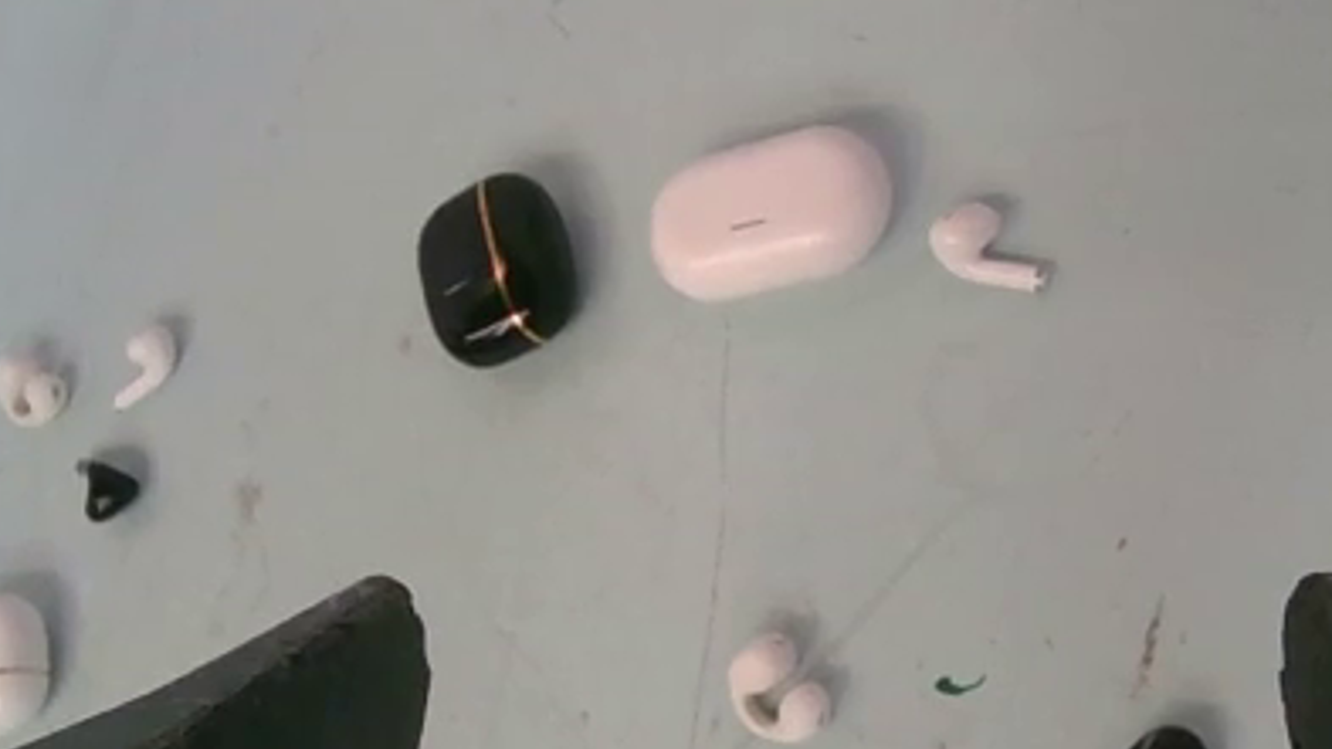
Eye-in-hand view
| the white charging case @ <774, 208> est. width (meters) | 0.038 |
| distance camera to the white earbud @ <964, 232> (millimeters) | 362 |
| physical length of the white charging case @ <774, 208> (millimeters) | 65 |
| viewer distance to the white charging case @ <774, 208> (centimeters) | 36.9 |
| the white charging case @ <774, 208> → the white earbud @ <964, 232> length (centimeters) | 4.8 |
